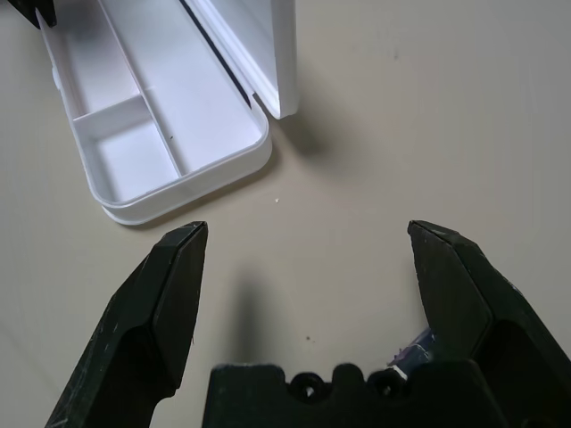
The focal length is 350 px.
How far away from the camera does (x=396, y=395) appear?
0.195ft

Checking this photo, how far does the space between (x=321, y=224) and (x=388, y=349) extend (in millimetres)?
58

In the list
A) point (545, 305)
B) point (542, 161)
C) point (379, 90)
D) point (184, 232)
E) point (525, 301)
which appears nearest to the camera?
point (525, 301)

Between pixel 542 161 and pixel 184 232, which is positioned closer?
pixel 184 232

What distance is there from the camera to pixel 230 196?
0.169 meters

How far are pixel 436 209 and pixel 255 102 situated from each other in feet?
0.326

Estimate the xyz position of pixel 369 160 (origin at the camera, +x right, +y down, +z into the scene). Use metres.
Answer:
(0.044, -0.026, 0.174)

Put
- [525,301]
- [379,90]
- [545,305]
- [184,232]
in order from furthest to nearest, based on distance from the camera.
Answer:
1. [379,90]
2. [545,305]
3. [184,232]
4. [525,301]

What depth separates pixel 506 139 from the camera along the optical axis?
0.173 meters

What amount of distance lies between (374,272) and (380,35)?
15.1cm

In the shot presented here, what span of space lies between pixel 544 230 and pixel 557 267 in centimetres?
1.7

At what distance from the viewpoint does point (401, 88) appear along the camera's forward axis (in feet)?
0.636

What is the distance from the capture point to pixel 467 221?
0.154 meters

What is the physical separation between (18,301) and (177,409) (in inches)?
3.31

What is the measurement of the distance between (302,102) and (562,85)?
0.459 feet

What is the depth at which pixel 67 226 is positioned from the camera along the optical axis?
16.3cm

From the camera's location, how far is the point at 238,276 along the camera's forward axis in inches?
5.89

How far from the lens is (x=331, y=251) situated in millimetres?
152

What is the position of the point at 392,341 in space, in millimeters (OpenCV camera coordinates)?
(43, 50, 134)

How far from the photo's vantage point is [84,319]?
143mm

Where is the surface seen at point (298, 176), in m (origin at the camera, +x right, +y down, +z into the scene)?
(0.009, -0.018, 0.172)

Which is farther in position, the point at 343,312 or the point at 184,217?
the point at 184,217

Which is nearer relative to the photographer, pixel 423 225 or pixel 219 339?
pixel 423 225
